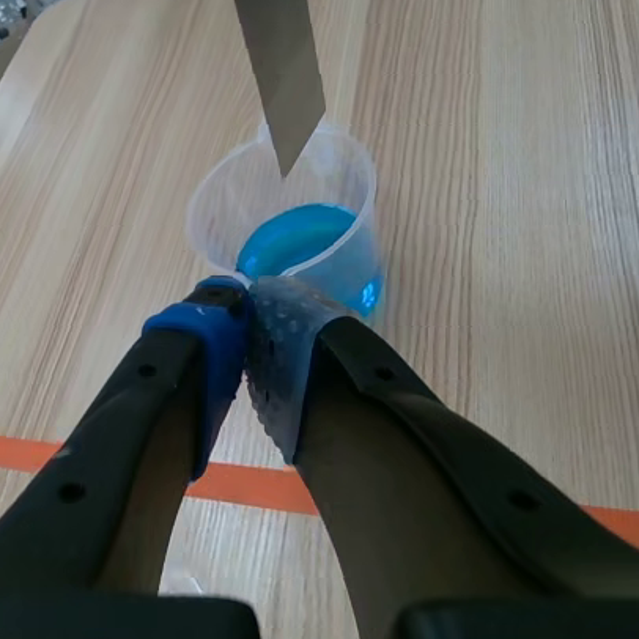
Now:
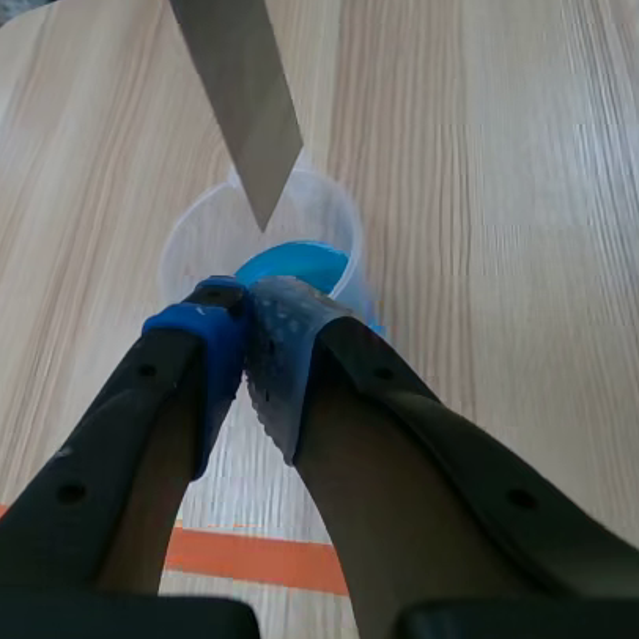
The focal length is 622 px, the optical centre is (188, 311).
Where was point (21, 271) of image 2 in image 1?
[52, 230]
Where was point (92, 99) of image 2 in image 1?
[127, 78]
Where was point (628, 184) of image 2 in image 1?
[625, 167]
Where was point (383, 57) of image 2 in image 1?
[405, 48]
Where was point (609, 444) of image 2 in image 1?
[590, 392]
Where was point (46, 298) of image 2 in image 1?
[75, 255]
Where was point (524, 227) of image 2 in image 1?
[527, 202]
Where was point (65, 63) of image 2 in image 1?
[103, 45]
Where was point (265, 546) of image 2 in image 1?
[268, 476]
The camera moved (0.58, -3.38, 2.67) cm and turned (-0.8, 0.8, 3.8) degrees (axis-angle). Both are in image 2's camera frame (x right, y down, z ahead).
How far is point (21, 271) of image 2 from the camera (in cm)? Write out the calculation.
In image 1: (52, 230)
Lens distortion: small
With the camera's turn undone = (52, 230) rotated by (0.8, -0.8, -3.8) degrees = (37, 230)
Parallax in y = 230 - 271 = -41 px
Pixels from centre = 230 - 311 = -81 px
Depth = (focal length · move down - pixels from centre · move ahead) / parallax = (622 · (-3.38) - (-81) · 2.67) / (-41) = (-2102.36 - (-216.27)) / (-41) = -1886.09 / (-41) = 46.0 cm
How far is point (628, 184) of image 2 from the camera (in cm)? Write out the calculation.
In image 1: (625, 167)
Lens distortion: too large to triangulate
Depth by eye ≈ 29.8 cm
